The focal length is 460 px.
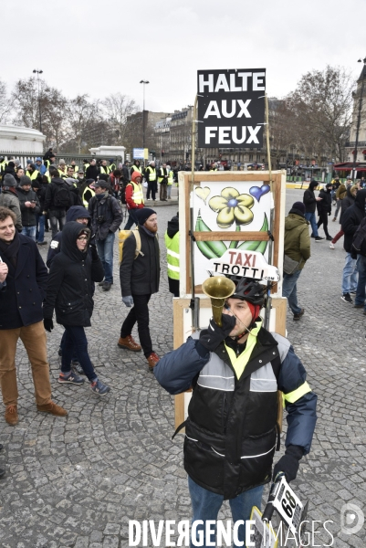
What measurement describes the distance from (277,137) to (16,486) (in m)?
72.8

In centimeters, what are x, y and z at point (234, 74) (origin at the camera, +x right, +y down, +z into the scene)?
(38, -149, 341)

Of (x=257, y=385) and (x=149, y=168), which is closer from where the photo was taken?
(x=257, y=385)

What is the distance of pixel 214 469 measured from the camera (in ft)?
7.54

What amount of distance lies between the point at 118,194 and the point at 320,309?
13.0m

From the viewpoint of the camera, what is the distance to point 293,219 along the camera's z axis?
22.2 ft

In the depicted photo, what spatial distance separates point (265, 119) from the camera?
3443mm

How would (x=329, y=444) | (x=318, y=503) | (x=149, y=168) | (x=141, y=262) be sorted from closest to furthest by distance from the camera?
(x=318, y=503) → (x=329, y=444) → (x=141, y=262) → (x=149, y=168)

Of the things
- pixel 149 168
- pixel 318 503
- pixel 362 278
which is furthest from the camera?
pixel 149 168

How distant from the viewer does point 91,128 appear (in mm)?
74250

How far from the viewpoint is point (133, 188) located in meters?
11.9

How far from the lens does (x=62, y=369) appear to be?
512 centimetres

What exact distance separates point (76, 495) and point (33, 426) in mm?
1062

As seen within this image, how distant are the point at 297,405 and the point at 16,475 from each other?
2.48 m

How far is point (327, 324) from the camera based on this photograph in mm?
7082

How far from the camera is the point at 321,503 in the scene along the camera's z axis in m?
3.38

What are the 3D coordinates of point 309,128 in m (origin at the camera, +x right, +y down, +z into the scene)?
(16.10, -18.47, 58.06)

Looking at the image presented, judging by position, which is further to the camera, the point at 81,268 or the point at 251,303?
the point at 81,268

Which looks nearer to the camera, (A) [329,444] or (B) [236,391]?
(B) [236,391]

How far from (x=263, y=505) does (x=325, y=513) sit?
1.45ft

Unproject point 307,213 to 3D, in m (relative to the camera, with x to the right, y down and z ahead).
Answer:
(3.60, -1.76, 13.27)

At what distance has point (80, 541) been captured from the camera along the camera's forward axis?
9.89ft

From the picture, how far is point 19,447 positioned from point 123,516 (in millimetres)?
1262
